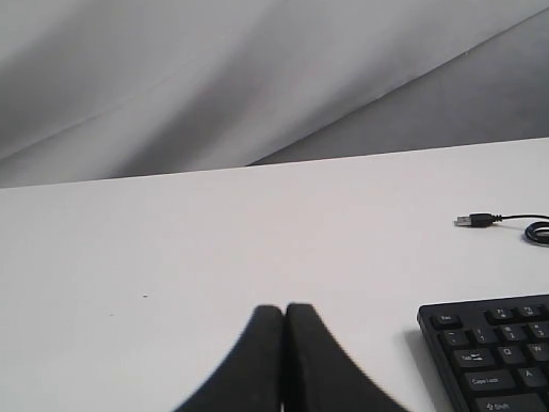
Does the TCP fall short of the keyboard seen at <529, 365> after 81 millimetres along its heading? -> yes
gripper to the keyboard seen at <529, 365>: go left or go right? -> right
